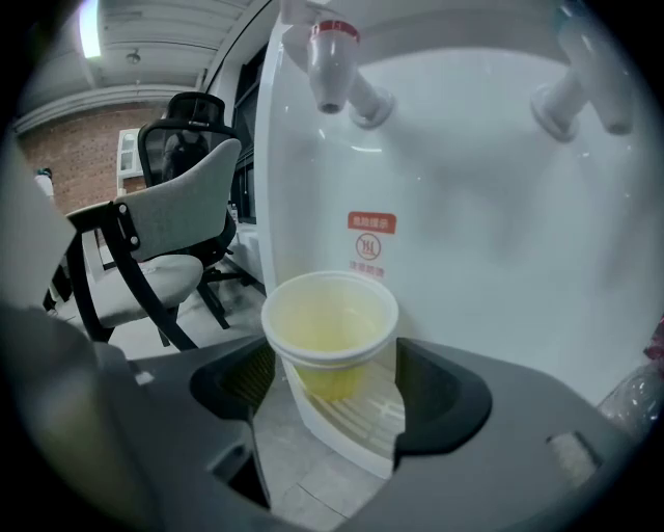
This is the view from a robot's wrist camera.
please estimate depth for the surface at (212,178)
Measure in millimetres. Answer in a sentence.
The camera is 274mm from the surface at (212,178).

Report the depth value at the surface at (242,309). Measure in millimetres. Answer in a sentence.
It's roughly 894mm from the lens.

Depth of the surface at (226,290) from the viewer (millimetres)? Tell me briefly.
Somewhere near 1092mm.

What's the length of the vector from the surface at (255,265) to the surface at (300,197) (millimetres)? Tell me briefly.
Roughly 1028mm in a straight line.

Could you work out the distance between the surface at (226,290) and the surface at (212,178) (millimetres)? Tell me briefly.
Just about 1085mm.

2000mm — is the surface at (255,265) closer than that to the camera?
Yes.

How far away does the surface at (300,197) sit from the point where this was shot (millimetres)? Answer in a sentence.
The camera is 122mm from the surface at (300,197).

